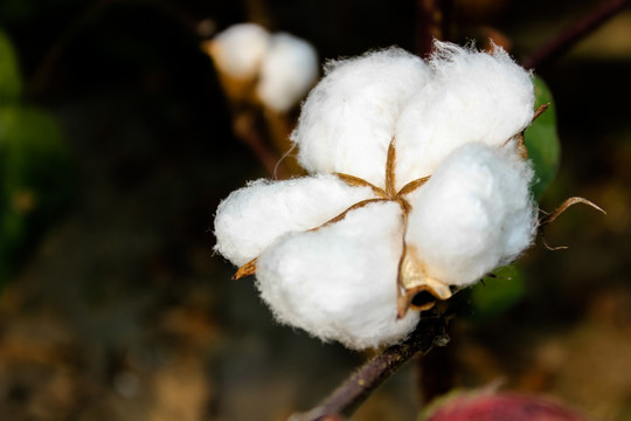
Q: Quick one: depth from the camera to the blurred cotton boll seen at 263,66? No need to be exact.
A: I'd say 44 cm.
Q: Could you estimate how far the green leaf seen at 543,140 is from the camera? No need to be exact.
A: Roughly 31 cm.
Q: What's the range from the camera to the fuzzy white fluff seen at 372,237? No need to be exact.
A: That's 24 cm.
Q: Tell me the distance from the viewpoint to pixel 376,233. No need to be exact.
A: Roughly 24 cm from the viewpoint.
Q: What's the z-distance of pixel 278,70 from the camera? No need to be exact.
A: Roughly 44 cm from the viewpoint.
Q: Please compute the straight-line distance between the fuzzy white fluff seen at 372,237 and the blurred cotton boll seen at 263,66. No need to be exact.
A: That's roughly 22 cm.
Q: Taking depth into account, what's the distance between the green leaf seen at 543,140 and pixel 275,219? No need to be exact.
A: Just about 9 cm.
